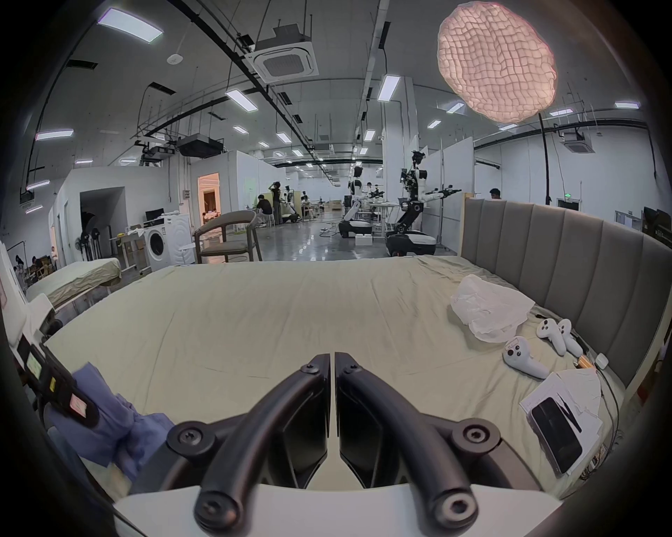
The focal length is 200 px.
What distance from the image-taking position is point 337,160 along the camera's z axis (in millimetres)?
6969

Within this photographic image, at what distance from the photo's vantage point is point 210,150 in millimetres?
5373

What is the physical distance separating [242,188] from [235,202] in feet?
1.947

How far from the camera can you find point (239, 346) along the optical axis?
0.409 metres

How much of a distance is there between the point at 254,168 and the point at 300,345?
806.6 cm

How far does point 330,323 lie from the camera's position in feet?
1.674

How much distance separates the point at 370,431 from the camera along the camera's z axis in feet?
0.195

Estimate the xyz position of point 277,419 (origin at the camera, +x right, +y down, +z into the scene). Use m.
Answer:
(-0.020, 0.052, 0.054)

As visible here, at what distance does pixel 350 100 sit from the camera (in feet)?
17.133

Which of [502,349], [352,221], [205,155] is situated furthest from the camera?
[205,155]

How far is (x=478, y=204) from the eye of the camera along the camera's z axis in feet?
2.687

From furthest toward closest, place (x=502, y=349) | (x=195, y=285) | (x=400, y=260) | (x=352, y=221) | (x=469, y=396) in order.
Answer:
(x=352, y=221), (x=400, y=260), (x=195, y=285), (x=502, y=349), (x=469, y=396)

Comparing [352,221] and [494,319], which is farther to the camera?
[352,221]

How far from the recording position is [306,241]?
4116mm

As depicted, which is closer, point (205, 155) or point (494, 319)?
point (494, 319)

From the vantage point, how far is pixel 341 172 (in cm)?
711.1

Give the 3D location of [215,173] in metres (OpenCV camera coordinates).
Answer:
(-4.481, -3.563, 5.959)

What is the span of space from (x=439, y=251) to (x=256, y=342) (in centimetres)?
327.0

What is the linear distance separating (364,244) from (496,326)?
321.3 centimetres

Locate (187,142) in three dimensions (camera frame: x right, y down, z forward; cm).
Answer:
(-484.8, -411.4, 436.6)

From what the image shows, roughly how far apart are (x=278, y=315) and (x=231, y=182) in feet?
24.110

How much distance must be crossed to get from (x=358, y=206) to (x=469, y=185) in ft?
7.575

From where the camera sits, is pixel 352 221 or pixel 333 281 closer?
pixel 333 281
